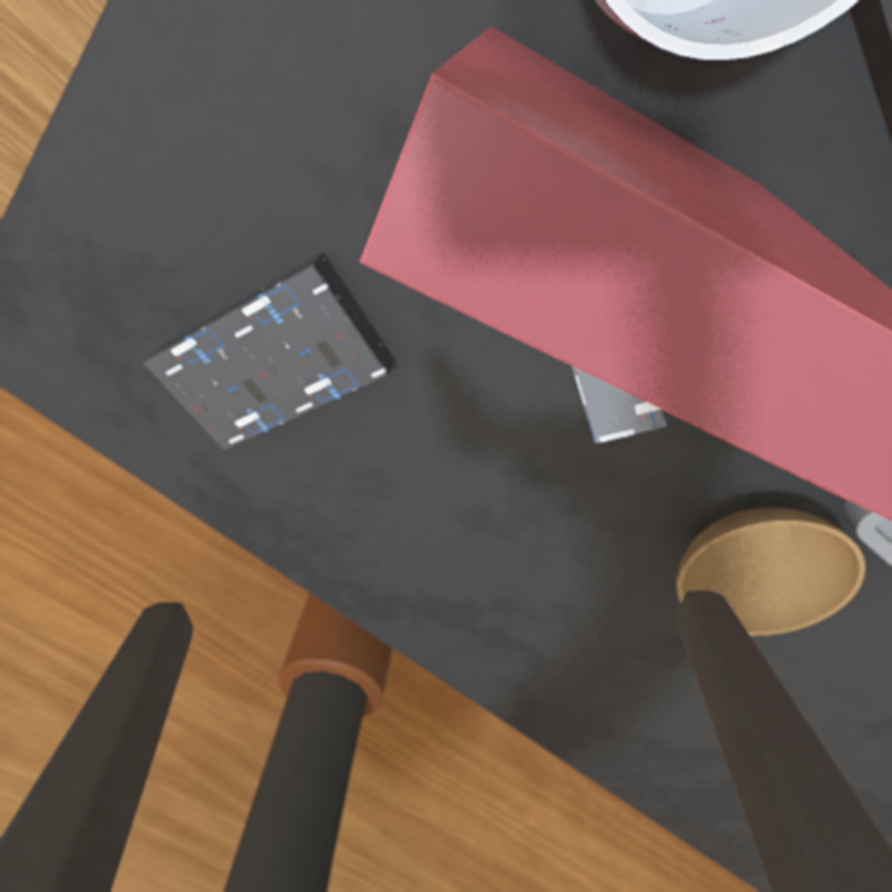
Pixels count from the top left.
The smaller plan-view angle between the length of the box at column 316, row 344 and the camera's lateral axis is 30°.
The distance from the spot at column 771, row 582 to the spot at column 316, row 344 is 0.31 m.
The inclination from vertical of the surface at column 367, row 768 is 0°.
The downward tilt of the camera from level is 52°.
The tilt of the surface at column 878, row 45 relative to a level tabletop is 90°.
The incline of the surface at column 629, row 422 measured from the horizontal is 0°.
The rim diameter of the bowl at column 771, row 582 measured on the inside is 0.09 m.
